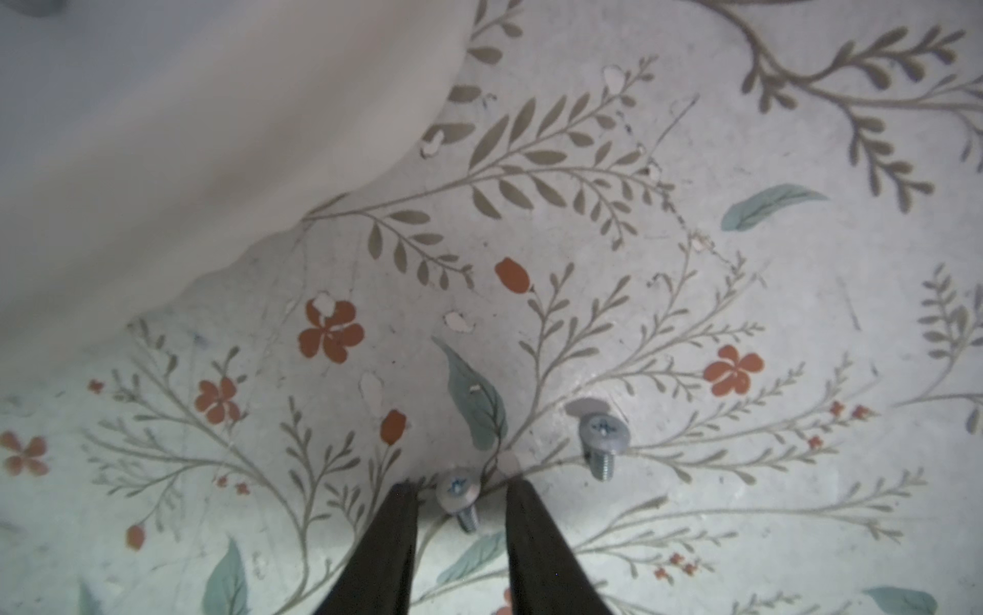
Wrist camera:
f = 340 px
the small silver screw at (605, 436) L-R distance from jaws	3.6 cm right
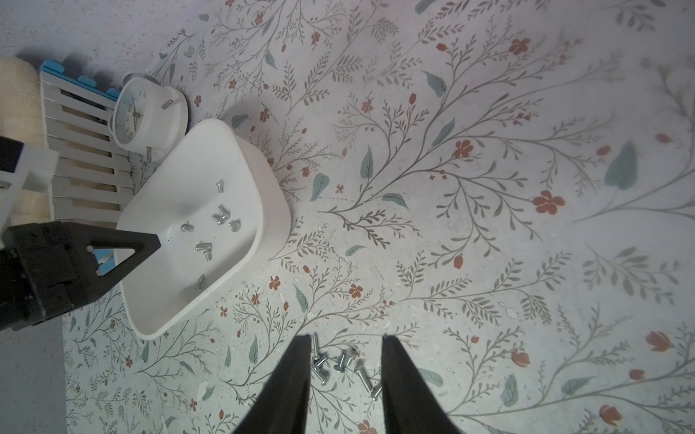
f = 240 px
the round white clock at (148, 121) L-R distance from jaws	27.6 cm left
